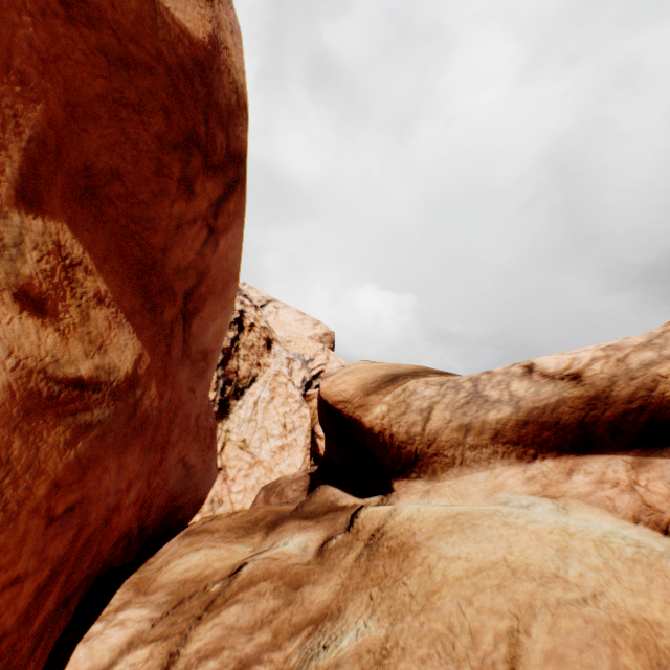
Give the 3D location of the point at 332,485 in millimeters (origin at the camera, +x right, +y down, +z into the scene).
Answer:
(-43, 2458, 5480)

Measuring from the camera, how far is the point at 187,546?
4.74m

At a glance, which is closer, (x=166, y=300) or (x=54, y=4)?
(x=54, y=4)

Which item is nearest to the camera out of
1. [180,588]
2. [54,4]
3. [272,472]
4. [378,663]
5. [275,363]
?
[378,663]

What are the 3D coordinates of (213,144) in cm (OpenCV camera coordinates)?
(-175, -273, 480)

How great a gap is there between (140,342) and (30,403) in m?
1.57

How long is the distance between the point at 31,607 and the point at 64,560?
38 centimetres

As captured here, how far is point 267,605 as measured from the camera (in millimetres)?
3439

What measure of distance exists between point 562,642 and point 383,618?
1.31m

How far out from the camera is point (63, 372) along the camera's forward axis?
2.95 m

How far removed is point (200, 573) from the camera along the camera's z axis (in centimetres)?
407

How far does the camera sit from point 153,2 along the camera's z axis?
341 centimetres

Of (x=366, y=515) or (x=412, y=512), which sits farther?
(x=366, y=515)

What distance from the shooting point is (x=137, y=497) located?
15.3 feet

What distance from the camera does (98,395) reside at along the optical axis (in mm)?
3383

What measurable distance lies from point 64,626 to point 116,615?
0.51 meters

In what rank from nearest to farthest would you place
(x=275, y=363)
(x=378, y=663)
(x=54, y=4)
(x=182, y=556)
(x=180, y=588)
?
(x=378, y=663) → (x=54, y=4) → (x=180, y=588) → (x=182, y=556) → (x=275, y=363)

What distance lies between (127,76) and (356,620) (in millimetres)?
5589

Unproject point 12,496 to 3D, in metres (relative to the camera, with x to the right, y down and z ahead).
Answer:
(-2.45, 1.23, 2.54)

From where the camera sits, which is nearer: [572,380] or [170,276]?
[572,380]

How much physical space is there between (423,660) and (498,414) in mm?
2914

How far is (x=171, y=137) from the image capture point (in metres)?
4.02

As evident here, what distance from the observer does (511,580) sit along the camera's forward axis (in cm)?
262
